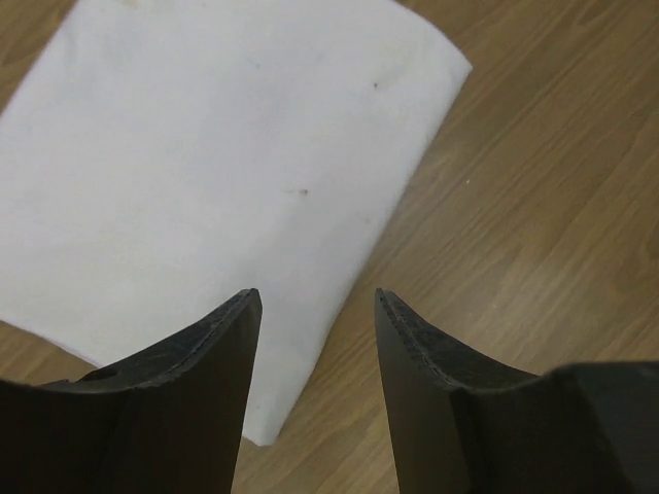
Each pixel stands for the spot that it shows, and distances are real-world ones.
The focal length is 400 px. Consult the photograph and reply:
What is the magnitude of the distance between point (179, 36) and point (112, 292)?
0.155 metres

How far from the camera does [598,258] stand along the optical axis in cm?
26.1

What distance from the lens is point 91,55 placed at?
0.237m

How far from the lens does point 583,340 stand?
0.838 feet

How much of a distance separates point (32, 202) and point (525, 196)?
0.297m

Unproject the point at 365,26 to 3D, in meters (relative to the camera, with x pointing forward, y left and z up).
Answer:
(0.236, -0.019, 0.133)

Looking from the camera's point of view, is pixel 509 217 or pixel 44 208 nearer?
pixel 44 208

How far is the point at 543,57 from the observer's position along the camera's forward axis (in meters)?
0.273

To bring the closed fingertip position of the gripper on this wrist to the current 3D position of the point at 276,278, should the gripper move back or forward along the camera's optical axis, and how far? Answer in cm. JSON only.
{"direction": "forward", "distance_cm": 7.5}

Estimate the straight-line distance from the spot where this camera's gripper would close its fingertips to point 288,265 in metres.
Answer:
0.078

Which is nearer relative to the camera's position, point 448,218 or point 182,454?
point 182,454

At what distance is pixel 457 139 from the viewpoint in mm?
264

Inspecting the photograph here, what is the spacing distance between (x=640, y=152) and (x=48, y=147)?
374 mm

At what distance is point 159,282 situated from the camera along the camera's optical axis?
8.76 inches

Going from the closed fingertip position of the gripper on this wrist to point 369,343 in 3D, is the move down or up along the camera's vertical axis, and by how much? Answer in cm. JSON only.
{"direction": "down", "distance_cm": 3.9}

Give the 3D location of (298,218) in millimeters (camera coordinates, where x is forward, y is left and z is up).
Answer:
(227, 19, 19)

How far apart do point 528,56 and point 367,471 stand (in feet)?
0.955

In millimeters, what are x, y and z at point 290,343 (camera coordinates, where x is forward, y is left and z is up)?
(225, 23, -51)

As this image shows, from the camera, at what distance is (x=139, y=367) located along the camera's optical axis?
7.7 centimetres

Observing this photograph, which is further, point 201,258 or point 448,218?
point 448,218

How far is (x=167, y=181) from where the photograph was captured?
0.227 m

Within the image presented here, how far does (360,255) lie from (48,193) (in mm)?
179

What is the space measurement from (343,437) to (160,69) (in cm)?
24.5

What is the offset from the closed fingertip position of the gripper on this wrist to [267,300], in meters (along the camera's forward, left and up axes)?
(0.075, 0.030, -0.010)

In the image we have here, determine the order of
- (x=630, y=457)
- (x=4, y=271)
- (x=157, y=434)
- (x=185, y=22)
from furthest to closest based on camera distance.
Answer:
1. (x=185, y=22)
2. (x=4, y=271)
3. (x=157, y=434)
4. (x=630, y=457)

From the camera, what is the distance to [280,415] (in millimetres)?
226

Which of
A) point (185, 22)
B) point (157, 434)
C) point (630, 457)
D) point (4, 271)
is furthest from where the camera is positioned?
point (185, 22)
